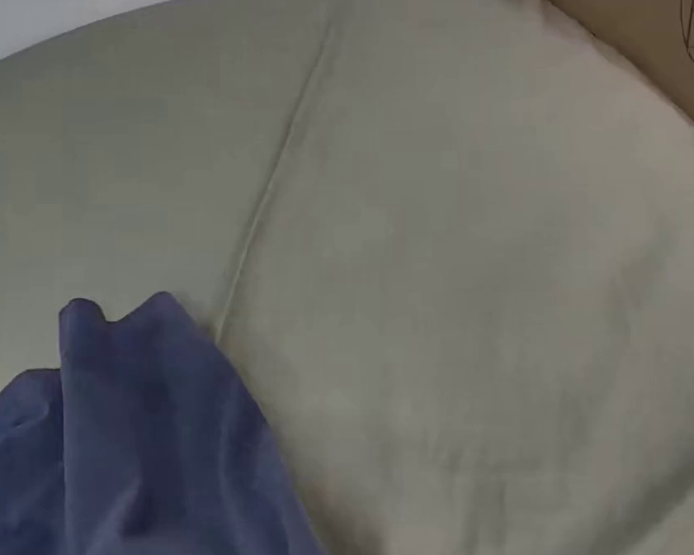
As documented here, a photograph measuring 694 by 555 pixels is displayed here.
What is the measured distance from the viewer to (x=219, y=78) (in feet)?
1.19

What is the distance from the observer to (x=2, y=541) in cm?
12.2

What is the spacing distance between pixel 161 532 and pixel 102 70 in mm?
468

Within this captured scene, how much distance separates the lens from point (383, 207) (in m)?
0.24

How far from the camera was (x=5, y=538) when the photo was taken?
12.3 cm

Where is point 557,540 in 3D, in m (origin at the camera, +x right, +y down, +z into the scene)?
(0.072, 0.082, 0.127)

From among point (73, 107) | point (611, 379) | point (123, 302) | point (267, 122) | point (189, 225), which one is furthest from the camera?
point (73, 107)

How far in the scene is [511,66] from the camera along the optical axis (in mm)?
376

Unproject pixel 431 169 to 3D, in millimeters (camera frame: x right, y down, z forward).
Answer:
(47, -61, 260)

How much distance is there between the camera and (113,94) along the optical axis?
14.70 inches

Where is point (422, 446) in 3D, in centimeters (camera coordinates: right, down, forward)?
(2.6, 5.7, 15.2)

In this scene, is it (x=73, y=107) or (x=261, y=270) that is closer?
(x=261, y=270)

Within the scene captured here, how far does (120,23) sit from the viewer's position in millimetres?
567

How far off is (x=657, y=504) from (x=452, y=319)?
10.8 cm

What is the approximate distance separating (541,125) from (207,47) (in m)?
0.31

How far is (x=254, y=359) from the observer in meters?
0.18

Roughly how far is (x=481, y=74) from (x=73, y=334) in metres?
0.34

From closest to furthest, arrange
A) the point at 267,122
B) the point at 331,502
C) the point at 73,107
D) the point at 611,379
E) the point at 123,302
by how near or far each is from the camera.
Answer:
the point at 331,502 < the point at 611,379 < the point at 123,302 < the point at 267,122 < the point at 73,107

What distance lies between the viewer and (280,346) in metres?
0.18

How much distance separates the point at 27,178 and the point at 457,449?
33.6 centimetres

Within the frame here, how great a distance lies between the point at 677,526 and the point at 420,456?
0.340 ft

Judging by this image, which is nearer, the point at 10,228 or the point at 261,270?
the point at 261,270

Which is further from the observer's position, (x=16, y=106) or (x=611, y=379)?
(x=16, y=106)
